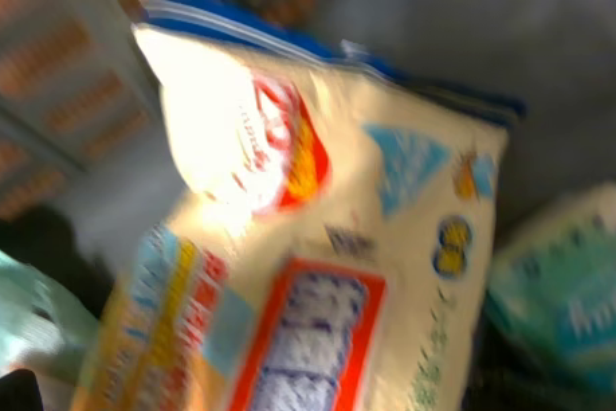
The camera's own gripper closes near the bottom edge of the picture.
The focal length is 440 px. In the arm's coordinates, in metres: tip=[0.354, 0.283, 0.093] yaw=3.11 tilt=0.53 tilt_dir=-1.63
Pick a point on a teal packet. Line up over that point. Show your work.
Teal packet: at (581, 282)
Going straight down, the gripper lands at: (243, 369)
Error right in the image ≈ 0.113 m
Error up in the image ≈ 0.025 m
Image right, in the arm's axes = (cos(yaw), sin(yaw)) = (cos(3.11), sin(3.11)) = (-1.000, 0.032)
Image up, in the arm's axes = (-sin(yaw), cos(yaw)) = (-0.032, -1.000)
Move = error right × image right + error up × image up = 0.113 × (-1.000, 0.032) + 0.025 × (-0.032, -1.000) = (-0.114, -0.021) m
New position = tip + move = (0.354, 0.283) + (-0.114, -0.021) = (0.240, 0.262) m
Distance to move = √((-0.114)² + (-0.021)²) = 0.116 m
Lined up before the move (within 0.02 m)? 0.116 ≥ 0.02, so no
